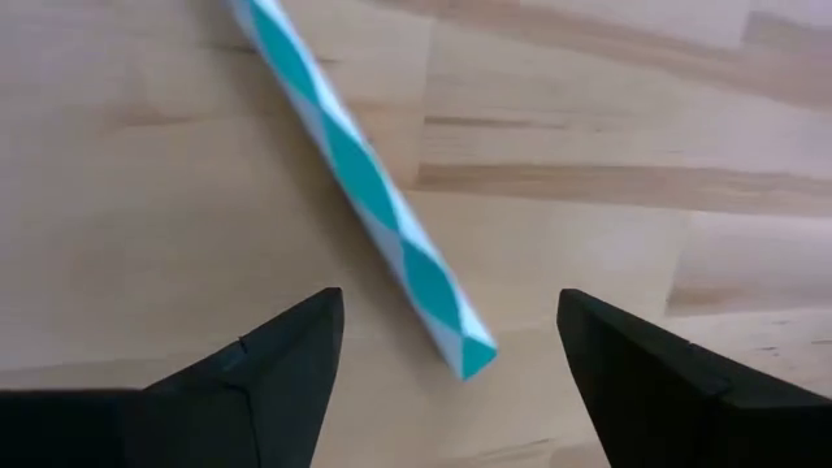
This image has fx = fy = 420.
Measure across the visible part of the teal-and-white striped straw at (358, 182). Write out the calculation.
True size ≈ 1.2 cm
Edges: (343, 192), (382, 167)
Apparent size = √((382 - 343)² + (192 - 167)²) = 46 px
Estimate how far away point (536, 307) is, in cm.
14.2
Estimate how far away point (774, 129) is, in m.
0.17
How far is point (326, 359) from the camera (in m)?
0.09
